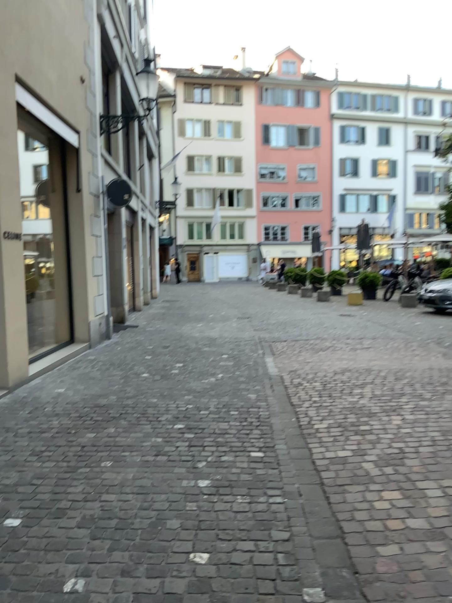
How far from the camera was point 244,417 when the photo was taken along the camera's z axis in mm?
4398

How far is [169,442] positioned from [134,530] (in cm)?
124

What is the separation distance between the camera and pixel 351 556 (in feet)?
7.45

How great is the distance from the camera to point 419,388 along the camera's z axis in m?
4.80

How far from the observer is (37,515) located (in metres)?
2.64

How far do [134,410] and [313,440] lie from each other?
1.66m

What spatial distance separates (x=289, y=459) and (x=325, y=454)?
0.25 meters

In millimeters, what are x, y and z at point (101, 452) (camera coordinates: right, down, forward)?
(-870, 1106, 3520)

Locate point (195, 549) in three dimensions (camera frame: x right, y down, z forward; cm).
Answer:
(-14, 119, 234)

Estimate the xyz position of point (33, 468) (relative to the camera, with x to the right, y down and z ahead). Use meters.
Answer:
(-1.25, 1.13, 3.25)

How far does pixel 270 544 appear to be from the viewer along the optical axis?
7.82 ft

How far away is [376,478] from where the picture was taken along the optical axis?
9.94 feet

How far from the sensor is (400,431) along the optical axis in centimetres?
382

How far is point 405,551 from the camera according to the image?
2.28 meters

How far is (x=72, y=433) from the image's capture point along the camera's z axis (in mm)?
3906
